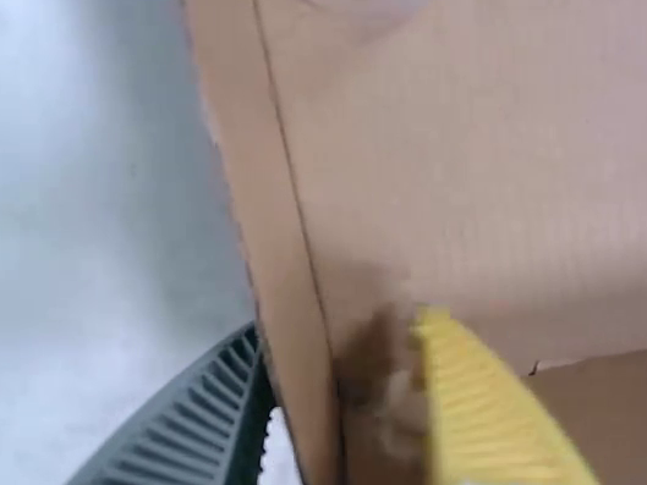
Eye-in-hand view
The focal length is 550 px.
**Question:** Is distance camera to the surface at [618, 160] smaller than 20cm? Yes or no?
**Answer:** Yes

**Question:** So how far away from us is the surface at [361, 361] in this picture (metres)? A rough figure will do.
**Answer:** 0.14m

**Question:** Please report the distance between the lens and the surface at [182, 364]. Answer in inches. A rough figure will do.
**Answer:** 6in

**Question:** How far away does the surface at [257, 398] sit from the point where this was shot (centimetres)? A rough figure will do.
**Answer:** 10cm

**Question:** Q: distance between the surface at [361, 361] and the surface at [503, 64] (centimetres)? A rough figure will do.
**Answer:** 8cm

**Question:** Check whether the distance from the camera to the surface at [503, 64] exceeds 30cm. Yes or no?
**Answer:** No

